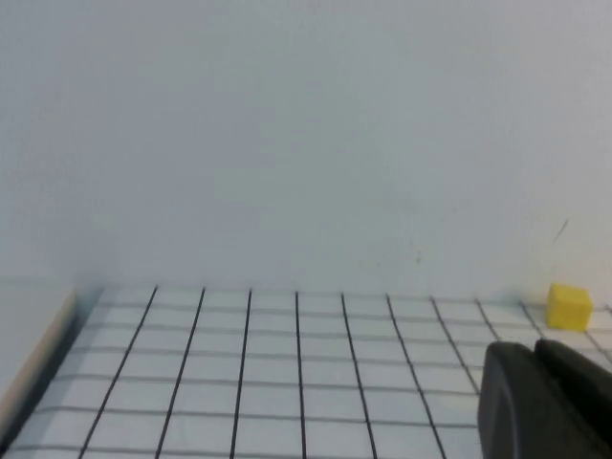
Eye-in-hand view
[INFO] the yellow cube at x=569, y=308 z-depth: 22 inches
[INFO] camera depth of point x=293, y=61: 19 inches
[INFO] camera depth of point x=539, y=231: 22 inches
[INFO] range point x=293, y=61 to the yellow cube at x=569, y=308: 14 inches
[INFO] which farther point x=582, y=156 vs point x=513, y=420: point x=582, y=156
